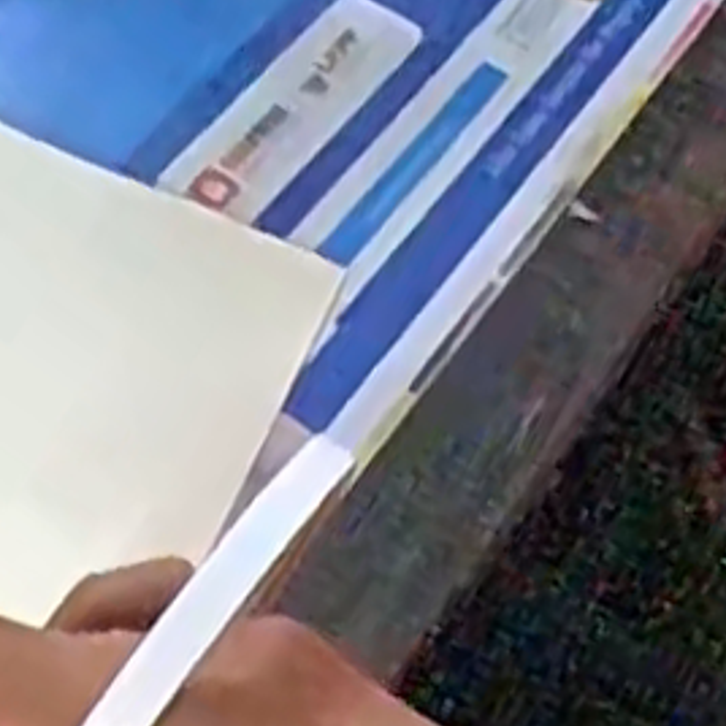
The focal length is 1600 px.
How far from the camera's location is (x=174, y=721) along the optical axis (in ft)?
0.829

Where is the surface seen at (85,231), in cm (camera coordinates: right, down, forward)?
(-6.9, -3.2, 39.1)

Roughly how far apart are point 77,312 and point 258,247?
48mm

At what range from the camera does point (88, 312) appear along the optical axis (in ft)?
1.262

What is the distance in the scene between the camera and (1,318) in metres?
0.378

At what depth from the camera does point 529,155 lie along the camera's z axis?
0.436 m

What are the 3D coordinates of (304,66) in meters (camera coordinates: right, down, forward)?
(-0.016, -0.082, 0.437)

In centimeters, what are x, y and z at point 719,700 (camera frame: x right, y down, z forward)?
(18.3, 17.3, 85.0)

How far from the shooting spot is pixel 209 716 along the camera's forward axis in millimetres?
255

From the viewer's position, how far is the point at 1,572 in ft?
1.181

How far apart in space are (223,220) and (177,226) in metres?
0.012

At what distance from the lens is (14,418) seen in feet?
1.225

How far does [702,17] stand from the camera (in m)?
0.467

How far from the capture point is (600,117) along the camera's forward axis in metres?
0.436
